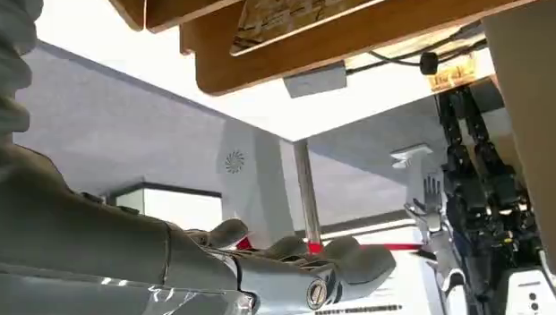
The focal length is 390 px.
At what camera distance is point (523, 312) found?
1679 millimetres

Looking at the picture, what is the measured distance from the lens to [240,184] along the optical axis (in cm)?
149.9

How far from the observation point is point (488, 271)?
1810mm

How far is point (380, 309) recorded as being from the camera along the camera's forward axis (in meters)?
7.493

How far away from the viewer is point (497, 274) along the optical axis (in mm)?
1800

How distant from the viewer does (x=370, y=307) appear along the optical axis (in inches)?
298.86

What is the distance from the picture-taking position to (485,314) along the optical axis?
1790mm

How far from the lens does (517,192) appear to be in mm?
1919
